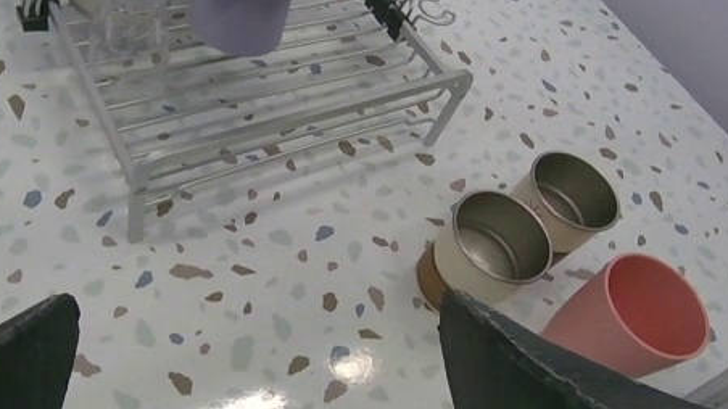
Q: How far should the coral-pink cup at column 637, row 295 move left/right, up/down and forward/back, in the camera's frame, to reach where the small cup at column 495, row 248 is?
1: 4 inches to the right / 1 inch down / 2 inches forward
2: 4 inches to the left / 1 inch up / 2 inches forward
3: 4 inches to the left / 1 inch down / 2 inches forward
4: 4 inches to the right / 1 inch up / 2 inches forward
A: 2
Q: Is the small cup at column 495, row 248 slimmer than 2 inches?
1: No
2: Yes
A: 1
